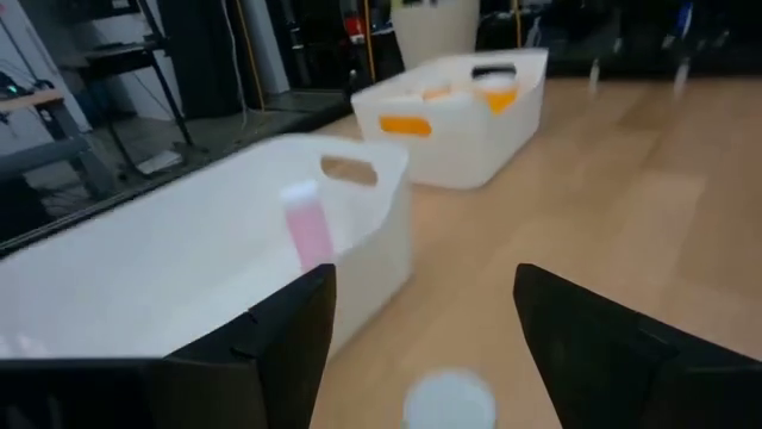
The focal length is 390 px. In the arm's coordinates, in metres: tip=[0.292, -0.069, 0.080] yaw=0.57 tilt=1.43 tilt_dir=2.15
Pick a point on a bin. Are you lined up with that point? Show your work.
Bin: pixel (123, 287)
Where the gripper would land if lowered vertically: below the image
Gap right in the image ≈ -0.182 m
Gap up in the image ≈ 0.104 m
Image right, in the arm's axes = (cos(yaw), sin(yaw)) = (cos(0.57), sin(0.57)) = (0.842, 0.540)
Image up, in the arm's axes = (-sin(yaw), cos(yaw)) = (-0.540, 0.842)
Move = gap right × image right + gap up × image up = -0.182 × (0.842, 0.540) + 0.104 × (-0.540, 0.842) = (-0.209, -0.011) m
Target = tip + move = (0.292, -0.069) + (-0.209, -0.011) = (0.083, -0.080) m
Distance to move = √((-0.209)² + (-0.011)²) = 0.209 m
Lined up (within 0.02 m)? 0.209 ≥ 0.02, so no
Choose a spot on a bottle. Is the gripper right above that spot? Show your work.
Bottle: pixel (300, 197)
Where the gripper would land if lowered vertically: below the image
Gap right in the image ≈ -0.065 m
Gap up in the image ≈ 0.128 m
Image right, in the arm's axes = (cos(yaw), sin(yaw)) = (cos(0.57), sin(0.57)) = (0.842, 0.540)
Image up, in the arm's axes = (-sin(yaw), cos(yaw)) = (-0.540, 0.842)
Move = gap right × image right + gap up × image up = -0.065 × (0.842, 0.540) + 0.128 × (-0.540, 0.842) = (-0.124, 0.073) m
Target = tip + move = (0.292, -0.069) + (-0.124, 0.073) = (0.168, 0.004) m
Distance to move = √((-0.124)² + 0.073²) = 0.144 m
Lined up (within 0.02 m)? 0.144 ≥ 0.02, so no
